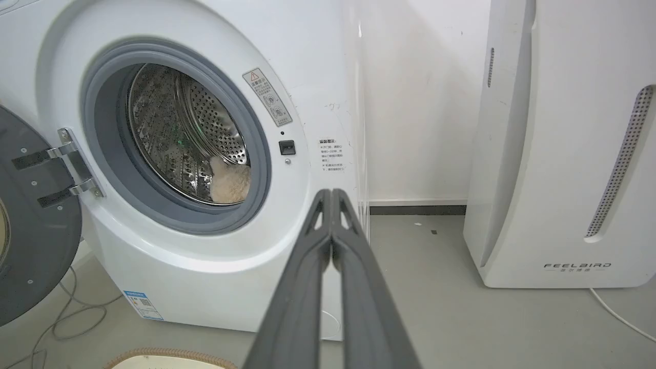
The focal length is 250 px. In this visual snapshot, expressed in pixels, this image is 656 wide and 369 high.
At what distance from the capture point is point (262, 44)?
295 mm

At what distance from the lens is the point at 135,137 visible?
1.685 feet

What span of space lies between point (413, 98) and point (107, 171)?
2.583 ft

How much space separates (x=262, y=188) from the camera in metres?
0.416

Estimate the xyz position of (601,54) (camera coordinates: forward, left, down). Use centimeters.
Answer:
(36.7, -43.1, -20.5)

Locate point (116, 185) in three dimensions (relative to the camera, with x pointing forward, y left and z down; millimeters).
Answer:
(469, 402, 2)

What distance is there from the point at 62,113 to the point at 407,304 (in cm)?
83.3

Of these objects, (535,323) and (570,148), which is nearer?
(570,148)

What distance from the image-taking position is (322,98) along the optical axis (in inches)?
12.36

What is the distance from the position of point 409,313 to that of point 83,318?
37.35 inches

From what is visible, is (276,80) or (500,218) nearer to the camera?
(276,80)

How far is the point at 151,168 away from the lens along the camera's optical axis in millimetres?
545

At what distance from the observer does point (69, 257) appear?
0.465 meters

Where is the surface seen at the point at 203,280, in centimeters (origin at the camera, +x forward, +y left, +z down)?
(53.2, 26.5, 20.6)

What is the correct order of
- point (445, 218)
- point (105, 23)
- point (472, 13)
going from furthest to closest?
point (445, 218) → point (472, 13) → point (105, 23)

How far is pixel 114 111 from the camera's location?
45.4 cm

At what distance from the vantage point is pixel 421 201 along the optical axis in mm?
936

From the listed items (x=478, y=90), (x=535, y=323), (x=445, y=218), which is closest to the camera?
(x=535, y=323)

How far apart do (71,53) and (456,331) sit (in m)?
0.905

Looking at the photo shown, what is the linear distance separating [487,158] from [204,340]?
0.827 meters

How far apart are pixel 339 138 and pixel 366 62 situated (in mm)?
522

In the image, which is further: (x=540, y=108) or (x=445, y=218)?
(x=445, y=218)

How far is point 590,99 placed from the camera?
1.307 ft
